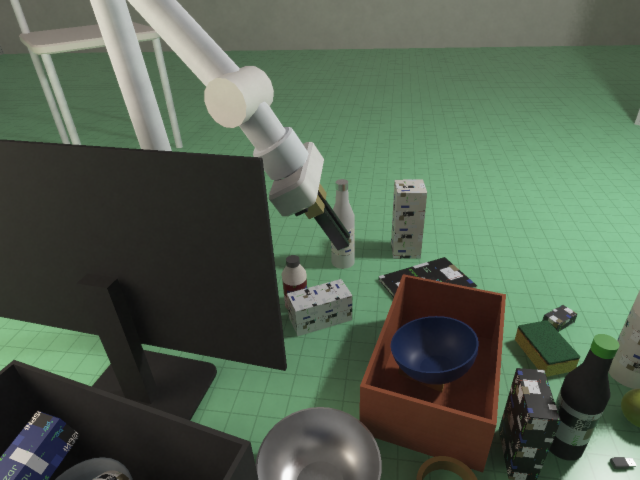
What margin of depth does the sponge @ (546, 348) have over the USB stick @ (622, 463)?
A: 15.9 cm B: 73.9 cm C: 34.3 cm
A
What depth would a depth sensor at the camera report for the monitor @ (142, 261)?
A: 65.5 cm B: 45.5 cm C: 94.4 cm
A
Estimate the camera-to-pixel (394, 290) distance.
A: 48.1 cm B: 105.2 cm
B
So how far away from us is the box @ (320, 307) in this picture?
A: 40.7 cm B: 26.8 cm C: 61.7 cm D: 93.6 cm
D
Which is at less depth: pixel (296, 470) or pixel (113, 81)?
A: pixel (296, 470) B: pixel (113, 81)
A
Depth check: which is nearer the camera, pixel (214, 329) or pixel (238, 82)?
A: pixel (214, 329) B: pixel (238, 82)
B
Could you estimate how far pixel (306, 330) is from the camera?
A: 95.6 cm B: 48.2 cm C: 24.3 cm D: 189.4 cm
A
